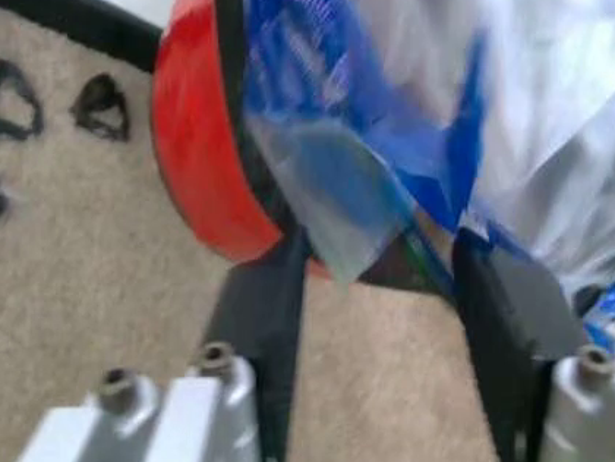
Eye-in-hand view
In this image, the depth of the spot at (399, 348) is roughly 25 inches.
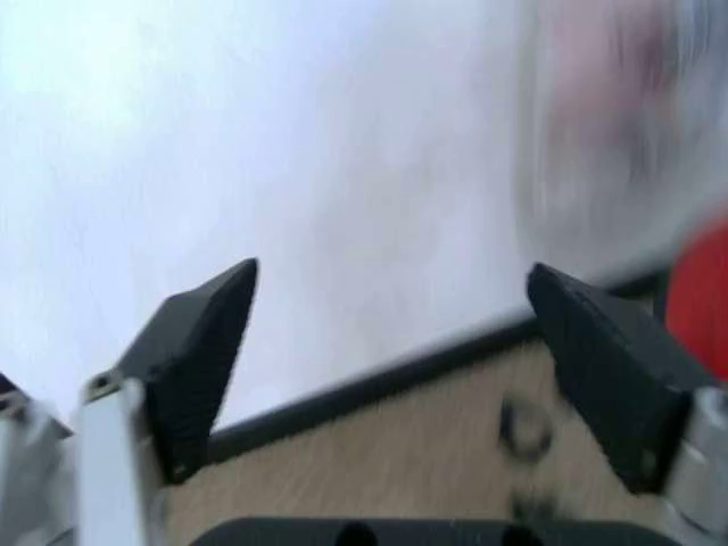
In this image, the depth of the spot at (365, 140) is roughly 14 inches.
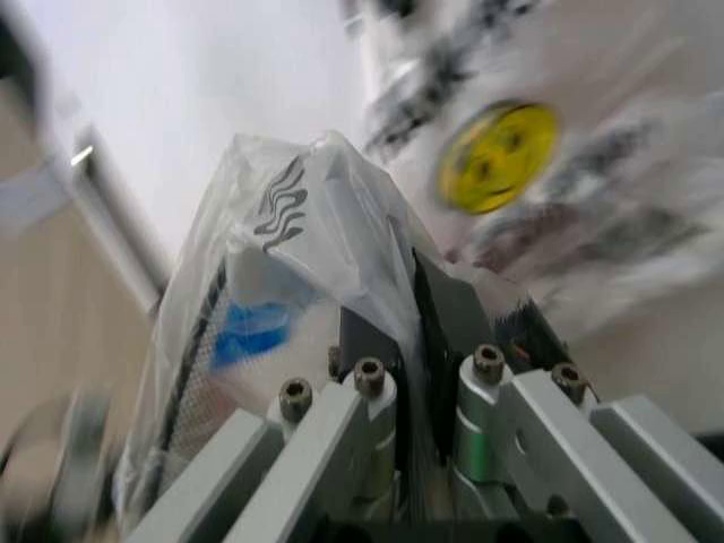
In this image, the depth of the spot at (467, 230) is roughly 15 inches.
